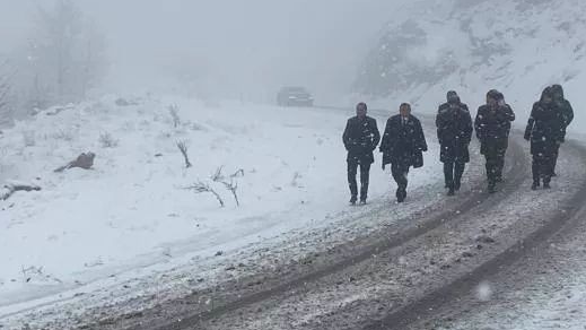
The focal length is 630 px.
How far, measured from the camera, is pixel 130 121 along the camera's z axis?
19.8 metres

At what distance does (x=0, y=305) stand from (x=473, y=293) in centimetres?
512

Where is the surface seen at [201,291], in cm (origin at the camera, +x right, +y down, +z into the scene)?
(-94, 133, 682)

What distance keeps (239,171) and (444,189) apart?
446 centimetres

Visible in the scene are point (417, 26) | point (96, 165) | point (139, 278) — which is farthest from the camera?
point (417, 26)

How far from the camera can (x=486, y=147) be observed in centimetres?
1132

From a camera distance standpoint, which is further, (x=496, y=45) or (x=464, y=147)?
(x=496, y=45)

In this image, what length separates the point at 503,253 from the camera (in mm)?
6991

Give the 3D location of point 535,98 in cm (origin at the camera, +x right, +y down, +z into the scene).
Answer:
(1440, -392, 3574)

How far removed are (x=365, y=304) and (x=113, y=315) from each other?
8.01 ft

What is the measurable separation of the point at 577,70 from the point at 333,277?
3314 cm

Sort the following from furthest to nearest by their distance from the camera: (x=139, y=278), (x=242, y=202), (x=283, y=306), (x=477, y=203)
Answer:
(x=242, y=202) > (x=477, y=203) > (x=139, y=278) > (x=283, y=306)

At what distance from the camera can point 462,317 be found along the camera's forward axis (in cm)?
515

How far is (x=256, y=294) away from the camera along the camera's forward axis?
6469 mm

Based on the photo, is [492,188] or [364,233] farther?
[492,188]

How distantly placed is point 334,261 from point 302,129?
17.9 m

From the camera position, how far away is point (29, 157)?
1638 centimetres

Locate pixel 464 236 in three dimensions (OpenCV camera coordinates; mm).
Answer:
(2236, 933, 7962)

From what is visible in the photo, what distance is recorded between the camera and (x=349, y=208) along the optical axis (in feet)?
36.6

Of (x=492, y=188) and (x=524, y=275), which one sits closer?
(x=524, y=275)

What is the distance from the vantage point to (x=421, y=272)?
6.56 metres

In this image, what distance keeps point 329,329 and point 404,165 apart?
6742 mm

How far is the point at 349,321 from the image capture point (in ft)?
17.5
